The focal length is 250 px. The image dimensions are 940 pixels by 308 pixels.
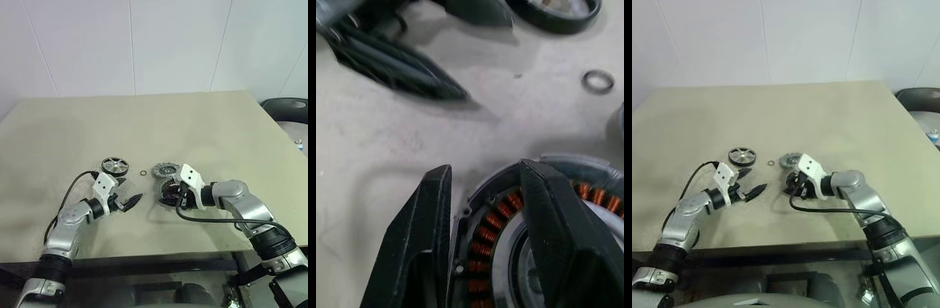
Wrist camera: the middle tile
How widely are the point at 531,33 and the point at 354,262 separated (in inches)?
7.63

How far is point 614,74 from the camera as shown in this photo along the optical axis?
0.575 feet

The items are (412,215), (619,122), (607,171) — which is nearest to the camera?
(412,215)

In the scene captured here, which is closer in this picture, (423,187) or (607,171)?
(423,187)

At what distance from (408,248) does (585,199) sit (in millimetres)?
72

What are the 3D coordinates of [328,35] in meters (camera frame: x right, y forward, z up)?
(-0.078, 0.134, 0.065)

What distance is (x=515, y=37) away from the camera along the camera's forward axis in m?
0.19

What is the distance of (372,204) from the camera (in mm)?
124

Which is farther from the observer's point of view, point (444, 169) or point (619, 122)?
point (619, 122)

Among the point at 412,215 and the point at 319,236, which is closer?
the point at 412,215

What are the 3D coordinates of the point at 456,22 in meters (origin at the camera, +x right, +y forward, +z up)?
(-0.011, 0.198, 0.104)

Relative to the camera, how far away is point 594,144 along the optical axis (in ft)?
0.48

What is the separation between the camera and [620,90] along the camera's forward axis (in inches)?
6.61

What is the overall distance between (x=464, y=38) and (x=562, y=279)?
17.6cm

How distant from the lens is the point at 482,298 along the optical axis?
0.09 m

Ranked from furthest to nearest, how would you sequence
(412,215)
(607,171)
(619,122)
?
(619,122), (607,171), (412,215)

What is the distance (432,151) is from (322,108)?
7.9 centimetres

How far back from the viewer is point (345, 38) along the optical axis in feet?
0.45

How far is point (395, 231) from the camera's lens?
0.06 meters

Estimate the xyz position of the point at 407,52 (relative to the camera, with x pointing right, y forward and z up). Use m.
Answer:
(-0.034, 0.135, 0.055)

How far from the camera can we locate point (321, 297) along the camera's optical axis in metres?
0.10

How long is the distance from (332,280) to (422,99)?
0.11 metres
